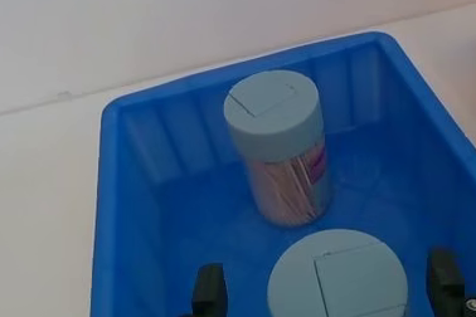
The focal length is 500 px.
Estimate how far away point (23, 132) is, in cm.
37.6
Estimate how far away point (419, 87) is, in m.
0.265
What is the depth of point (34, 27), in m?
0.347
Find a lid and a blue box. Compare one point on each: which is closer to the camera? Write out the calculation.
Lid: at (271, 110), depth: about 24.2 cm
Blue box: at (175, 211), depth: about 30.4 cm
Depths: 24.2 < 30.4
Closer: lid
